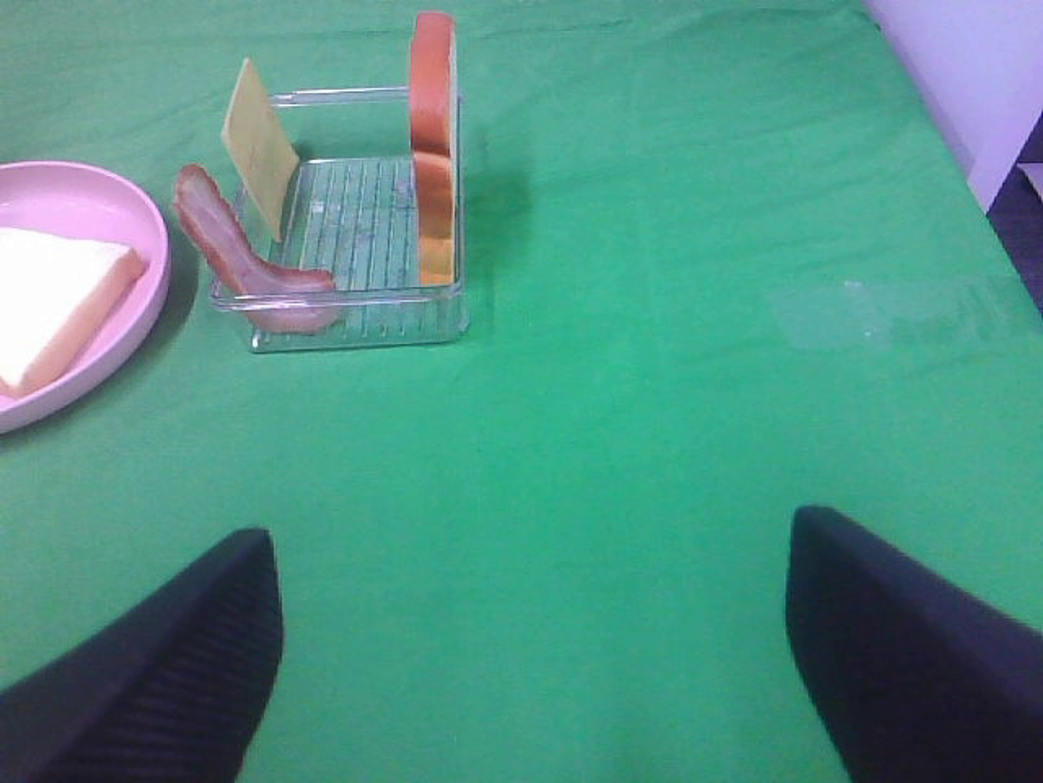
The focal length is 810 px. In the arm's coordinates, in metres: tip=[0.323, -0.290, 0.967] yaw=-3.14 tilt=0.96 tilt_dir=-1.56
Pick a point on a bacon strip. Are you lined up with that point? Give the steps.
Bacon strip: at (212, 227)
Spot straight below the gripper: below the picture
Offset right in the picture ≈ -0.158 m
Offset up in the picture ≈ 0.259 m
Picture right, in the arm's axes = (cos(yaw), sin(yaw)) = (cos(-3.14), sin(-3.14)) = (-1.000, -0.002)
Picture up, in the arm's axes = (-sin(yaw), cos(yaw)) = (0.002, -1.000)
Move = offset right · picture right + offset up · picture up = -0.158 · (-1.000, -0.002) + 0.259 · (0.002, -1.000) = (0.159, -0.259) m
New position = tip + move = (0.323, -0.290) + (0.159, -0.259) = (0.482, -0.549) m
Distance to move = √(0.159² + (-0.259)²) = 0.304 m
Lined up (within 0.02 m)? 0.304 ≥ 0.02, so no
